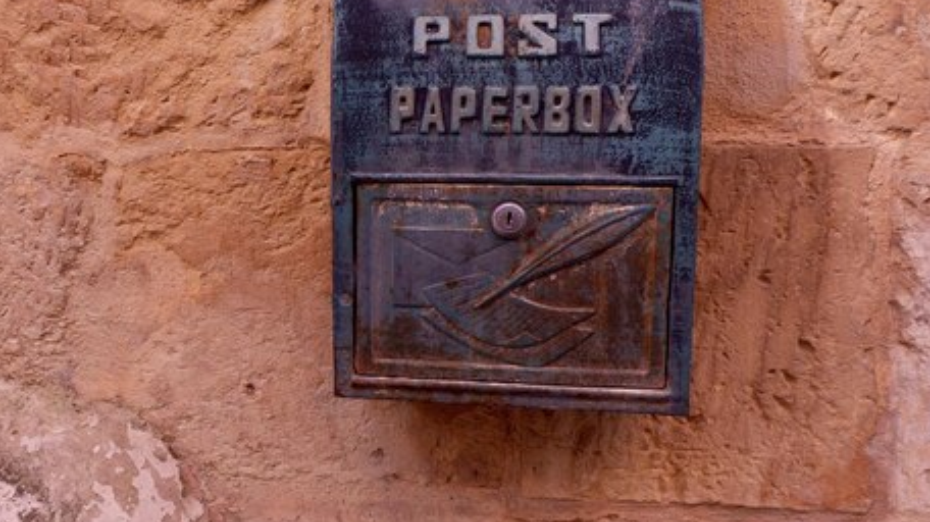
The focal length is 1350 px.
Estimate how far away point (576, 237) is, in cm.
89.7
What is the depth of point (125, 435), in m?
1.082
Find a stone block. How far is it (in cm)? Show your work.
Pixel: (753, 351)
Endpoints: (659, 498), (871, 151)
Span in the image = √((871 − 659)² + (498 − 151)²) = 407 px
Actual span ≈ 29.9 cm
Distance = focal length × actual span ÷ span in the image = 1350 × 29.9 ÷ 407 = 99.2 cm
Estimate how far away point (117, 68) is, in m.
1.071
